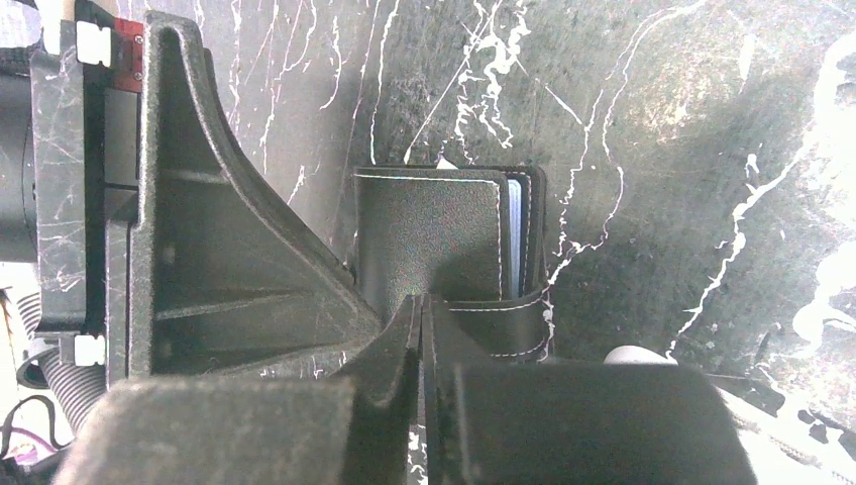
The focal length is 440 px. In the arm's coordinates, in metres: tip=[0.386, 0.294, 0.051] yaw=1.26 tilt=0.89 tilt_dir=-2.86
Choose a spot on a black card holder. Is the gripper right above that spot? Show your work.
Black card holder: at (435, 229)
Going straight down, the gripper lands at: (472, 281)
Gap right in the image ≈ 0.000 m
Gap up in the image ≈ 0.024 m
Image right, in the arm's axes = (cos(yaw), sin(yaw)) = (cos(1.26), sin(1.26)) = (0.306, 0.952)
Image up, in the arm's axes = (-sin(yaw), cos(yaw)) = (-0.952, 0.306)
Move = gap right × image right + gap up × image up = 0.000 × (0.306, 0.952) + 0.024 × (-0.952, 0.306) = (-0.023, 0.007) m
Target = tip + move = (0.386, 0.294) + (-0.023, 0.007) = (0.363, 0.301) m
Distance to move = √((-0.023)² + 0.007²) = 0.024 m
Lined up (within 0.02 m)? 0.024 ≥ 0.02, so no
